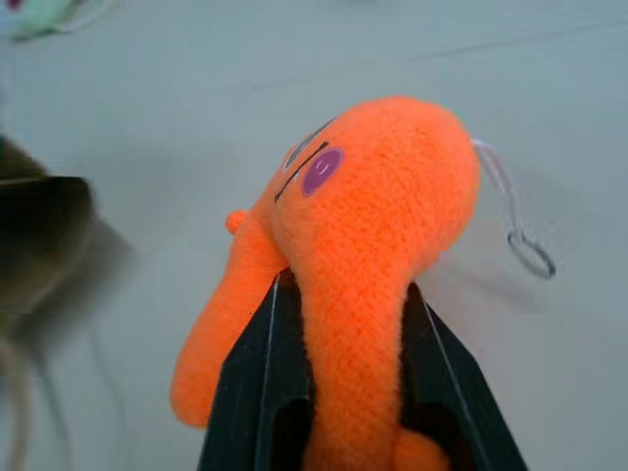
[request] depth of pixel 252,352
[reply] It's 6.4 centimeters away.
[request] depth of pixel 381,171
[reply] It's 7.9 centimeters away.
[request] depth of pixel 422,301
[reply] It's 7.8 centimeters away.
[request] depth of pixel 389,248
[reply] It's 7.0 centimeters away.
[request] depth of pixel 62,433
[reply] It's 19.8 centimeters away.
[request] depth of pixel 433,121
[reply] It's 8.8 centimeters away.
